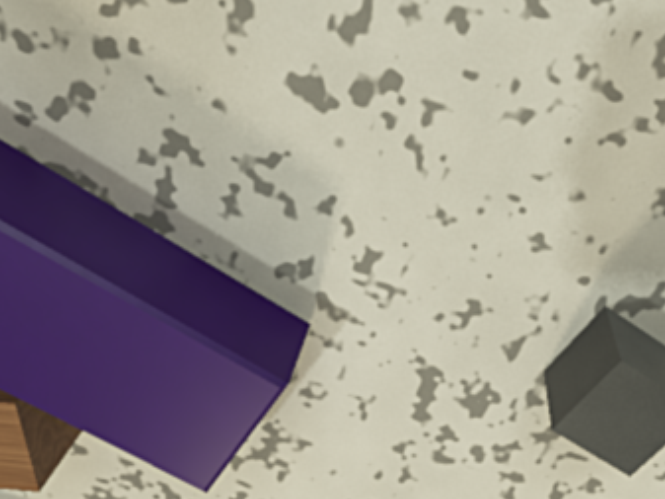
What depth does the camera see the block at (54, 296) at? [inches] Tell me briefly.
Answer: Around 7.4 inches.
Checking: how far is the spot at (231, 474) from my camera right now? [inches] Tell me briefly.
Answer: Looks like 9.7 inches.
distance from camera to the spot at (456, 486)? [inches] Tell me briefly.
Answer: Somewhere near 9.2 inches.
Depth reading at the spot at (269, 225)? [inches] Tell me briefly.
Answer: 8.1 inches, roughly.
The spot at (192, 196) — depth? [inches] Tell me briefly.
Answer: Maybe 8.1 inches.
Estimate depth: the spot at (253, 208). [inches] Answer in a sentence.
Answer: The spot at (253, 208) sits about 8.0 inches away.
